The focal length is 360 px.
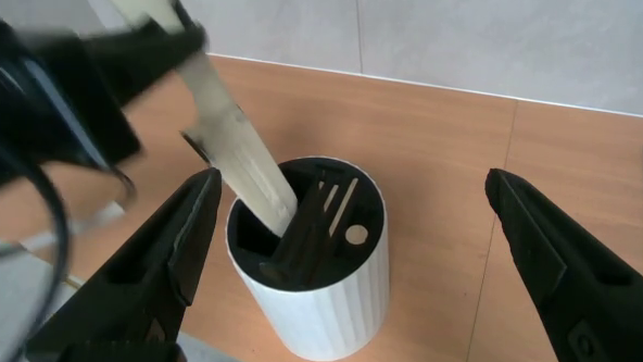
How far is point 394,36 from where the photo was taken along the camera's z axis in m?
0.641

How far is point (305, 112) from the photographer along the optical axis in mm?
713

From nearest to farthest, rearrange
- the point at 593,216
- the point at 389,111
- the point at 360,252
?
the point at 360,252, the point at 593,216, the point at 389,111

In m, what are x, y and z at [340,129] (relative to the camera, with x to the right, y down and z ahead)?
(0.036, -0.095, 0.662)

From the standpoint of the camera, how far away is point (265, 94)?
780 millimetres

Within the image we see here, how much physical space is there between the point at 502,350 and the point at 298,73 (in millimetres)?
652

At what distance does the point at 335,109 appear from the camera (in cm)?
70.1

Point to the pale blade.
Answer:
[239, 153]

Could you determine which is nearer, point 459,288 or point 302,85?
point 459,288

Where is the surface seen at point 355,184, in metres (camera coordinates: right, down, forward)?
(0.037, 0.003, 0.375)

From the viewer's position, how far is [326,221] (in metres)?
0.348

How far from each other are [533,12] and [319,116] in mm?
383

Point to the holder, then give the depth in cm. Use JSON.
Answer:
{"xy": [310, 285], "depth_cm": 31.2}

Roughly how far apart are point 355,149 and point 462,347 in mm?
348

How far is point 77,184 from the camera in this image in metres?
0.710

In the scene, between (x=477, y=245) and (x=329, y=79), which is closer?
(x=477, y=245)

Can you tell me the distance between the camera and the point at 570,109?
23.24 inches

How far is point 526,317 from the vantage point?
0.402m

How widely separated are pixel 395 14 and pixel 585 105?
35.4 centimetres
